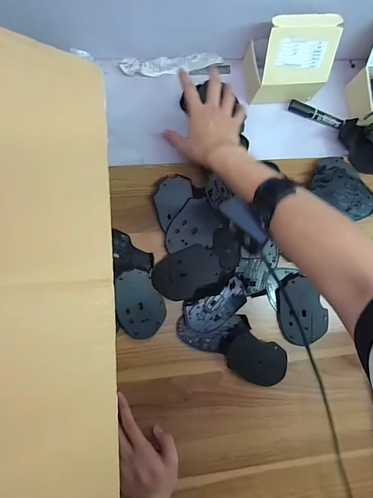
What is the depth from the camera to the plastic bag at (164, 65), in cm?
57.0
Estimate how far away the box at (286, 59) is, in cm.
53.3
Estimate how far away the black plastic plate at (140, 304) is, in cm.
49.6
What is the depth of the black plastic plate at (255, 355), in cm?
50.6
